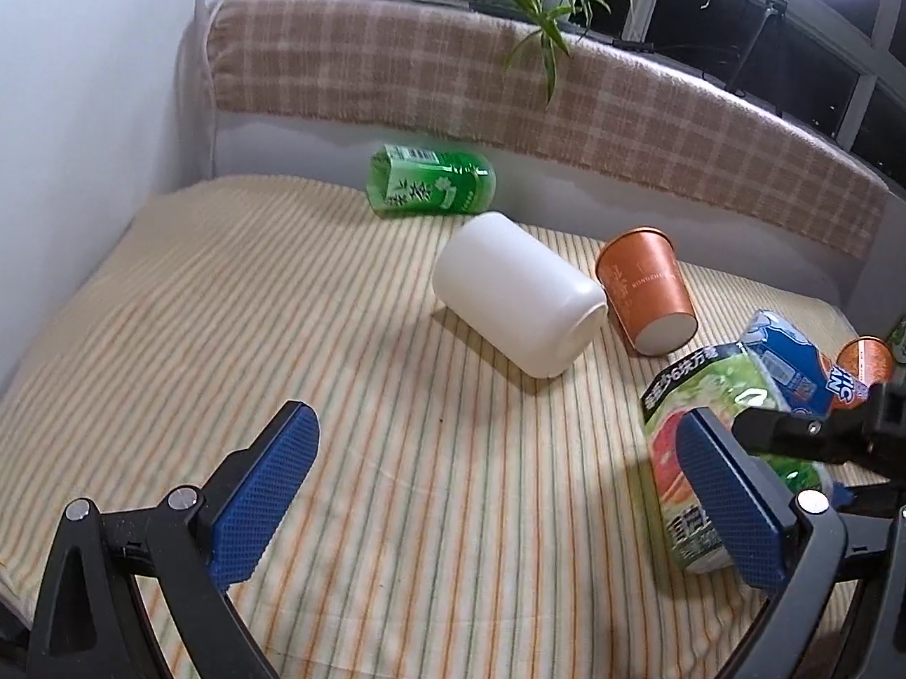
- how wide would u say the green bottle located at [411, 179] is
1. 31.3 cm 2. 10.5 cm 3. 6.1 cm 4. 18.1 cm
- 3
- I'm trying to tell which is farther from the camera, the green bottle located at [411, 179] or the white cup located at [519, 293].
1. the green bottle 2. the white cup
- 1
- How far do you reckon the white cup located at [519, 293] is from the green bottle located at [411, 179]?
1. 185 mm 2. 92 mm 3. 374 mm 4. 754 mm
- 1
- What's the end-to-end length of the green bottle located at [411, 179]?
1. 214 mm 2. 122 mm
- 2
